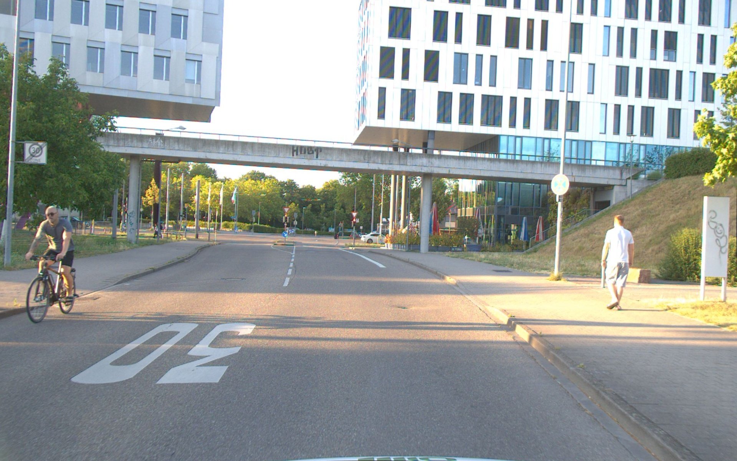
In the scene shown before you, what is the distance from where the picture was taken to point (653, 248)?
31421mm

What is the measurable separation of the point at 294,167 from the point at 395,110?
14.0m

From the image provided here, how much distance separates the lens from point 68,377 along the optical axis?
246 inches

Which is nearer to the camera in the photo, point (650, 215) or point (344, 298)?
point (344, 298)

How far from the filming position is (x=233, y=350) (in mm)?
7720

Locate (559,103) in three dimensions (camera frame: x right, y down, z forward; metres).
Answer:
(17.20, -10.95, 57.56)

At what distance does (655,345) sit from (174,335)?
6466mm

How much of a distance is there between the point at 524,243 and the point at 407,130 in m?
15.6

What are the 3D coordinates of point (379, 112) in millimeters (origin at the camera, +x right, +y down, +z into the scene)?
(455, -9768, 55585)

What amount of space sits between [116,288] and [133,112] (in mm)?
51971

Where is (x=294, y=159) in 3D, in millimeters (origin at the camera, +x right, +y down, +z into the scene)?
(-5557, -4475, 43081)

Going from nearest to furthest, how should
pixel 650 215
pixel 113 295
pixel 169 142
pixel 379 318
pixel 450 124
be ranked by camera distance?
pixel 379 318, pixel 113 295, pixel 650 215, pixel 169 142, pixel 450 124

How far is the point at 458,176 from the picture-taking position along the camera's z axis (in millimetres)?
46743

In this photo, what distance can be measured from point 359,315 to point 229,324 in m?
2.48

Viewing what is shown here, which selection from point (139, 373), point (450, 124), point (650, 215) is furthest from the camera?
point (450, 124)

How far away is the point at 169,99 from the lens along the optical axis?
183ft

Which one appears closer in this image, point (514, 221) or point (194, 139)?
point (194, 139)

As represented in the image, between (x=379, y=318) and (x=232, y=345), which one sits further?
(x=379, y=318)

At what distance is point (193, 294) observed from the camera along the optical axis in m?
14.4

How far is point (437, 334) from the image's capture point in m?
9.18

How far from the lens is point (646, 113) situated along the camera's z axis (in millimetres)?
58753

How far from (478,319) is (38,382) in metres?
6.98

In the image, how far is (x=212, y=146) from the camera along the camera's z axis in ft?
139
